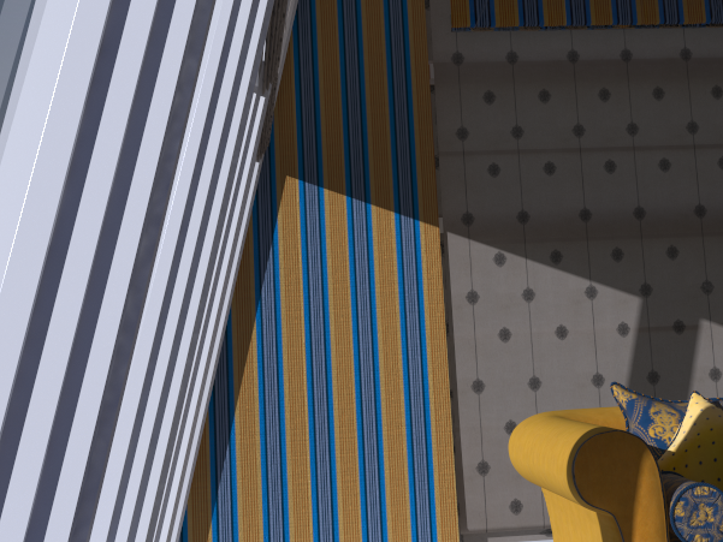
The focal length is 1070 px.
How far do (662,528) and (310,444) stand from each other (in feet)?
7.69

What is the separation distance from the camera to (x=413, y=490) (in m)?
5.64

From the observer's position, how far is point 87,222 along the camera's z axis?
1.09 m

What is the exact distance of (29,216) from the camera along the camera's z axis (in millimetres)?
1072

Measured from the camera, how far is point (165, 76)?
3.68 ft

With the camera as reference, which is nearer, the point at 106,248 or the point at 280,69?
the point at 106,248

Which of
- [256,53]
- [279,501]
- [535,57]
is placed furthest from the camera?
[535,57]

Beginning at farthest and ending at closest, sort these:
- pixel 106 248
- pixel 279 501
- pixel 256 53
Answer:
1. pixel 279 501
2. pixel 256 53
3. pixel 106 248

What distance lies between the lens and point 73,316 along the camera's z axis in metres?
1.08

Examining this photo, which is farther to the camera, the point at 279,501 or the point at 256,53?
the point at 279,501

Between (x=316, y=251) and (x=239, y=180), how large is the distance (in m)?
1.57

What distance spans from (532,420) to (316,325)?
1.55m

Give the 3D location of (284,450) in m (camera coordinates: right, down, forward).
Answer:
(-0.40, 0.92, 5.58)

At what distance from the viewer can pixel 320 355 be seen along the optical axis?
5.64 meters

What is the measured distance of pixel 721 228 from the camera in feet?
19.6

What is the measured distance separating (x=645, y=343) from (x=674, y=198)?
82 centimetres

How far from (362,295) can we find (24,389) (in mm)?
4633

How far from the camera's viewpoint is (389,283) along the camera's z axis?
5.71m

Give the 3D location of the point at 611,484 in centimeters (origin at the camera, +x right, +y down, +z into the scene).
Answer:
(83, 71, 361)

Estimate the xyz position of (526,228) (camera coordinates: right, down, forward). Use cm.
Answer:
(90, -23, 585)

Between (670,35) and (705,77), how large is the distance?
0.31 m

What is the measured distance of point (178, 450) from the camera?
404cm

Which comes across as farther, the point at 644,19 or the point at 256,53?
the point at 644,19
